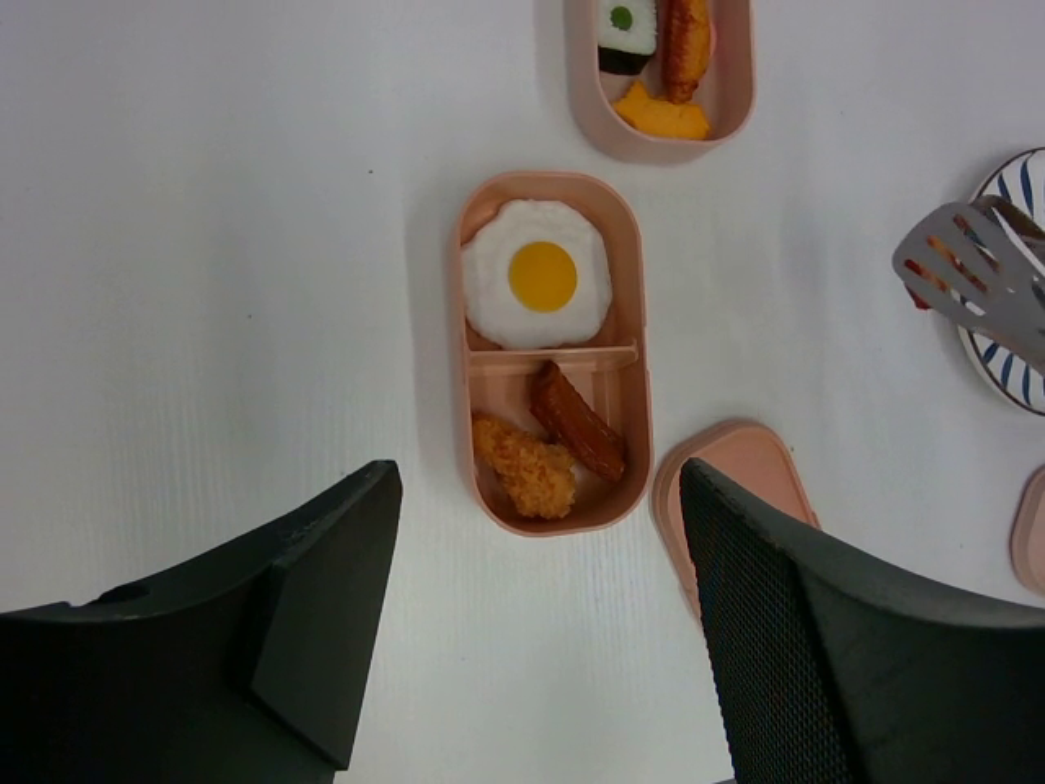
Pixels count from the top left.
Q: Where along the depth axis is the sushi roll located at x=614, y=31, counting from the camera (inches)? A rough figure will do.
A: 14
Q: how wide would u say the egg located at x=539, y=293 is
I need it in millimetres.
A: 84
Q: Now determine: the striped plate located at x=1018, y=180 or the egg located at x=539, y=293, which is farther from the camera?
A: striped plate
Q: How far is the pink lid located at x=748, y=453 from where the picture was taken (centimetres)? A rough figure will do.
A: 40
